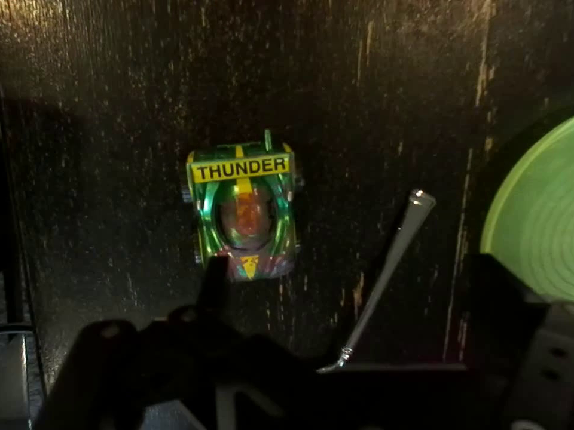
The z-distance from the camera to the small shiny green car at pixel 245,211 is twenty-two centimetres.
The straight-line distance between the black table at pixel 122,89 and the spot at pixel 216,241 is ten centimetres.
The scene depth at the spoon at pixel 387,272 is twenty-eight centimetres.
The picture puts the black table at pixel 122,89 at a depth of twenty-three centimetres.
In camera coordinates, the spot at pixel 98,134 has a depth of twenty-four centimetres.
